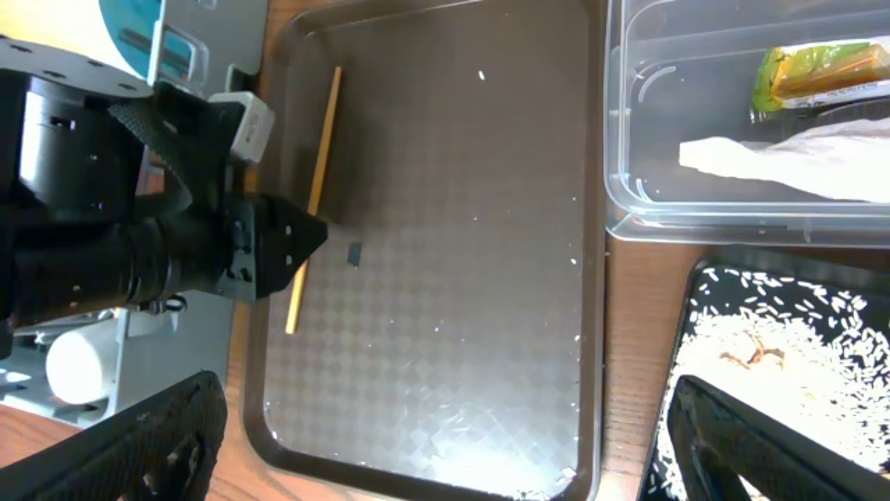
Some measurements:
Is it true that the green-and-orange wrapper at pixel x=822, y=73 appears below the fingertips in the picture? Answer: No.
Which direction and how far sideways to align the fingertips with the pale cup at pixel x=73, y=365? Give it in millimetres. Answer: I'd say 286 millimetres left.
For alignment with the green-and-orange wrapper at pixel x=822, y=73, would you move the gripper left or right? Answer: Easy: right.
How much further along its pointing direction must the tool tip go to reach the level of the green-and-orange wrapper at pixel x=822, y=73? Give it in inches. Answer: Roughly 7.9 inches.
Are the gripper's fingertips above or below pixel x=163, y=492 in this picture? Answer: The gripper's fingertips appear above pixel x=163, y=492 in the picture.
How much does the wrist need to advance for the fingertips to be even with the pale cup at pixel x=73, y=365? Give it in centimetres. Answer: Looks like 20.3 centimetres.
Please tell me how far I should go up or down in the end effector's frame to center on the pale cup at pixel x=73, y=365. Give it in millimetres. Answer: Shift 154 millimetres down.
